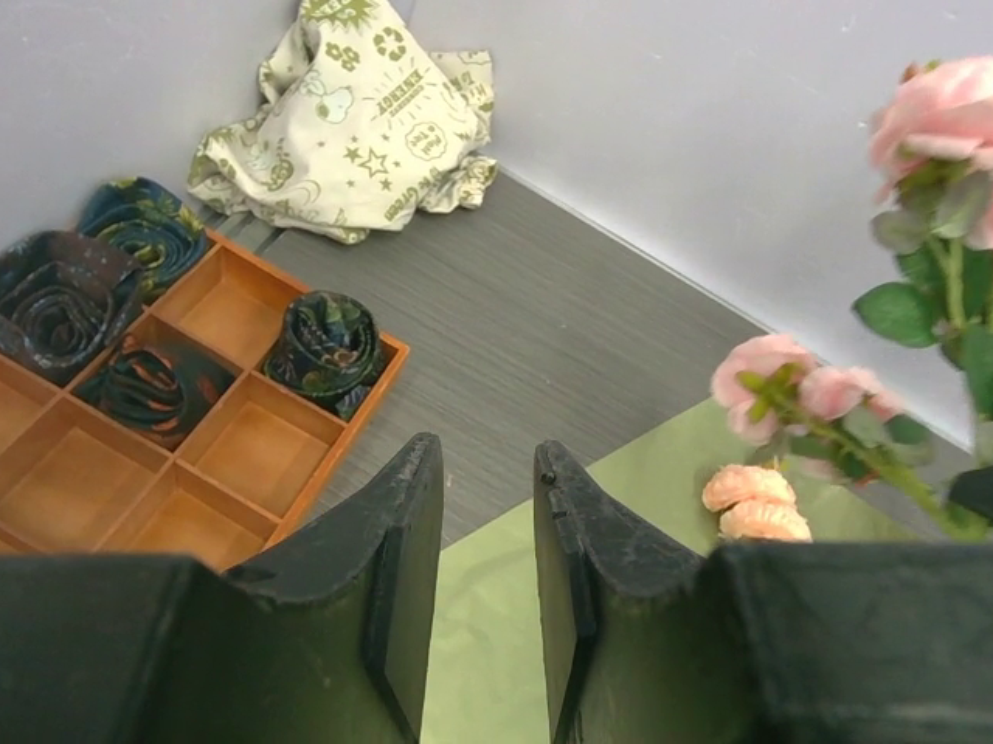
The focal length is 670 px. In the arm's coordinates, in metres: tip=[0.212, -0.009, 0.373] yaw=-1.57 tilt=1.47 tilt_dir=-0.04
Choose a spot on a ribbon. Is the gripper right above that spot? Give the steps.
Ribbon: pixel (323, 360)
Spot straight below the gripper: (298, 695)
Error right in the image ≈ -0.023 m, after correcting for the viewing angle (in raw pixels, the point is right of the landing spot)
Error up in the image ≈ 0.207 m
Image right, in the arm's axes = (cos(yaw), sin(yaw)) = (cos(-1.57), sin(-1.57)) = (0.001, -1.000)
Image up, in the arm's axes = (-sin(yaw), cos(yaw)) = (1.000, 0.001)
Move = error right · image right + error up · image up = -0.023 · (0.001, -1.000) + 0.207 · (1.000, 0.001) = (0.207, 0.023) m
Goal = tip + move = (0.212, -0.009) + (0.207, 0.023) = (0.419, 0.014) m
Distance to move = √(0.207² + 0.023²) = 0.208 m
Lined up (within 0.02 m)? 0.208 ≥ 0.02, so no
